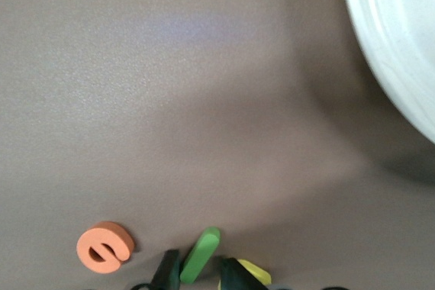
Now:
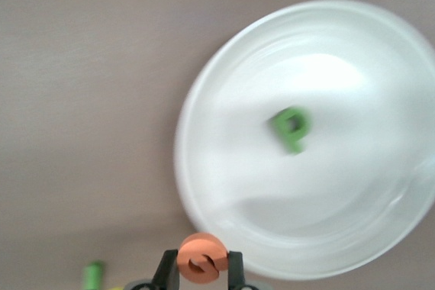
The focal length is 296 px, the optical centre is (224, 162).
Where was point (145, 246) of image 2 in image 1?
[278, 185]
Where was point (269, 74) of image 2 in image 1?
out of view
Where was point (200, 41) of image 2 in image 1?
out of view
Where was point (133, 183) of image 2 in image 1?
[245, 76]
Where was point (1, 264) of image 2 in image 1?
[69, 250]
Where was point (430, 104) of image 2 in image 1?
out of view
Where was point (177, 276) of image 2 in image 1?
on the gripper
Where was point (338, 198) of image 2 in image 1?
out of view
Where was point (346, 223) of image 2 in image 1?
out of view
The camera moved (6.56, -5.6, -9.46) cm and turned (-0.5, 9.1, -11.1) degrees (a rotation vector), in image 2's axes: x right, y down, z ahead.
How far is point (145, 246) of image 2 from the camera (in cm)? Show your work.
Match in image 1: (278, 185)
Lens distortion: small
Without the rotation = (278, 185) rotated by (0.5, -9.1, 11.1) degrees = (226, 187)
Disparity in x = 226 - 145 = 81 px
Pixels from centre = 226 - 224 = 2 px
Depth = (focal length * move right - pixels from centre * move ahead) / disparity = (296 * 6.56 - 2 * (-9.46)) / 81 = (1941.76 - (-18.92)) / 81 = 1960.68 / 81 = 24.2 cm
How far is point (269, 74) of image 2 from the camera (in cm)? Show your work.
Match in image 1: out of view, so can't triangulate
Depth ≈ 20.8 cm
